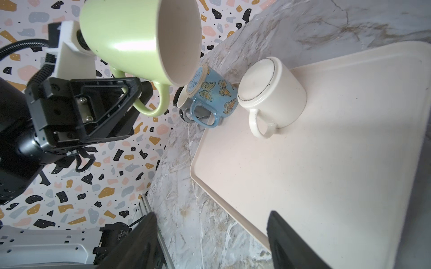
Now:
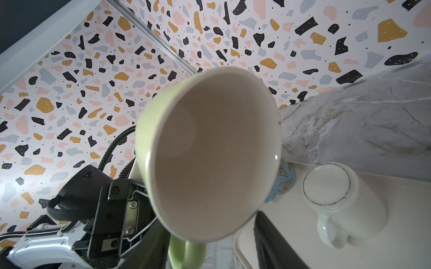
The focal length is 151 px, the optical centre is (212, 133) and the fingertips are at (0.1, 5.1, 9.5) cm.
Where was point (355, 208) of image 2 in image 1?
[279, 94]
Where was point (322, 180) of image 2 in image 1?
[253, 76]
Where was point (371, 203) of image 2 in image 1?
[292, 87]
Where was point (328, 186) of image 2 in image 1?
[257, 79]
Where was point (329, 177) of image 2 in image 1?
[258, 71]
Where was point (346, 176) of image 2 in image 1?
[271, 64]
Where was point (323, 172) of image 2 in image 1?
[254, 70]
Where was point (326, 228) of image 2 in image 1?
[256, 123]
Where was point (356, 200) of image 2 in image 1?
[279, 83]
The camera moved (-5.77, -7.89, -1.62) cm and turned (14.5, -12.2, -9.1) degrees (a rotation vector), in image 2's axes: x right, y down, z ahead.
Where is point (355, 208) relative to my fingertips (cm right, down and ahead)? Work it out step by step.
Same point in image 1: (279, 94)
Lens distortion: small, but non-square pixels can throw off triangulation
Depth ≈ 20.6 cm
Right of the camera ≈ 19.6 cm
Down from the camera ≈ 9.6 cm
From the fingertips = (right, down, depth) − fingertips = (19.6, 9.6, 20.6) − (0.1, 5.1, 9.5) = (19.5, 4.5, 11.1) cm
Is that point where the fingertips would close? no
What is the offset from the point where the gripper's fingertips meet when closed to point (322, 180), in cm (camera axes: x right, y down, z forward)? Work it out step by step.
Same point in image 1: (253, 76)
Lens distortion: small, but non-square pixels can throw off triangulation
Depth ≈ 24.6 cm
Right of the camera ≈ 18.0 cm
Down from the camera ≈ 7.1 cm
From the fingertips = (right, down, depth) − fingertips = (18.0, 7.1, 24.6) − (0.1, 5.1, 9.5) = (17.9, 2.0, 15.1) cm
Is that point where the fingertips would close? no
